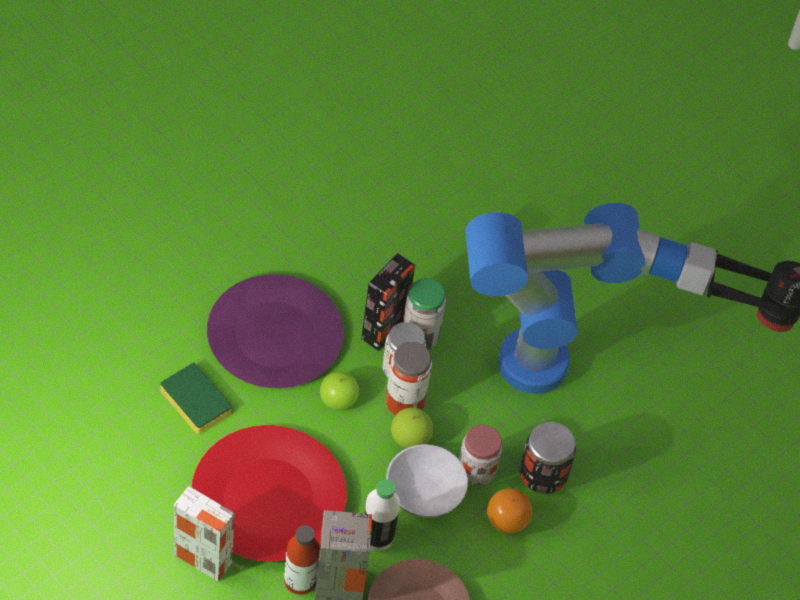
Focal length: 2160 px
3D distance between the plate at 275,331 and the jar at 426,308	0.29 metres.
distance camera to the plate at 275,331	3.88 metres.
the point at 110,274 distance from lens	3.92 metres.
